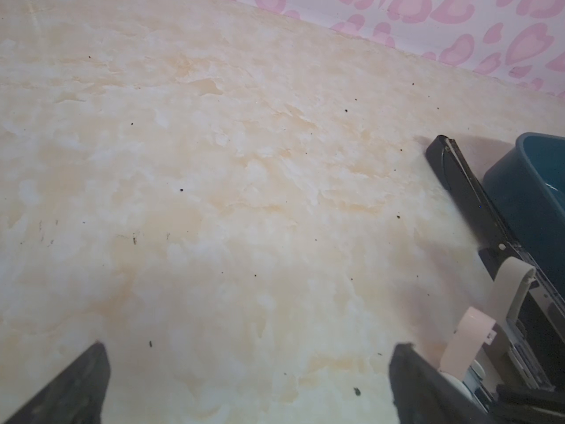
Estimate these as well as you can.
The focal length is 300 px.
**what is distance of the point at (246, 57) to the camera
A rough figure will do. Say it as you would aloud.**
Three hundred ninety-nine millimetres.

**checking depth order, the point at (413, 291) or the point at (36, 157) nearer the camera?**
The point at (36, 157).

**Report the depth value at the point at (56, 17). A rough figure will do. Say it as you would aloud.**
Three hundred eighteen millimetres.

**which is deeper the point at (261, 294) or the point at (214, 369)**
The point at (261, 294).

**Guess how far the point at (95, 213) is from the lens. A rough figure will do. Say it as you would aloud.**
Two hundred thirty millimetres.

